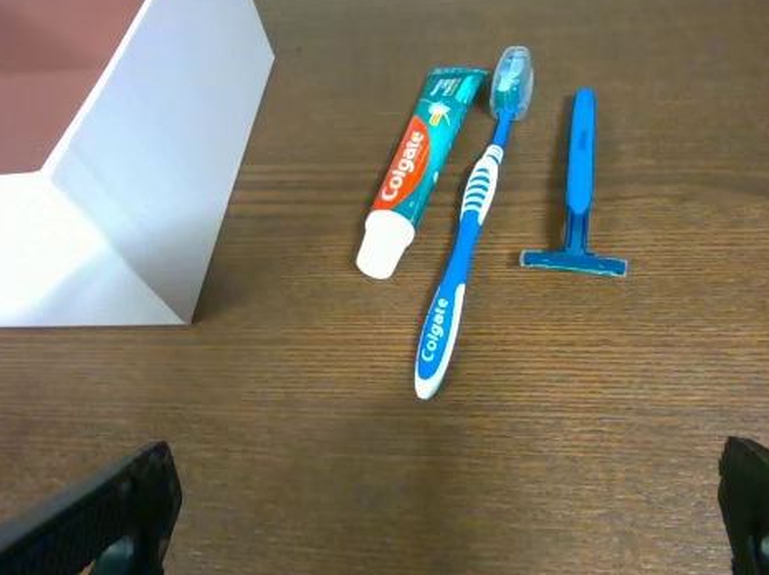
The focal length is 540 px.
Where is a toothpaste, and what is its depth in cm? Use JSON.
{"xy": [452, 81], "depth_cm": 29.0}
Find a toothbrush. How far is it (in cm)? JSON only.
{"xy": [511, 81], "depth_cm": 27.0}
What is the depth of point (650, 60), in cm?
30.1
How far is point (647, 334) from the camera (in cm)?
21.0
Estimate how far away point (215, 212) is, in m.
0.252
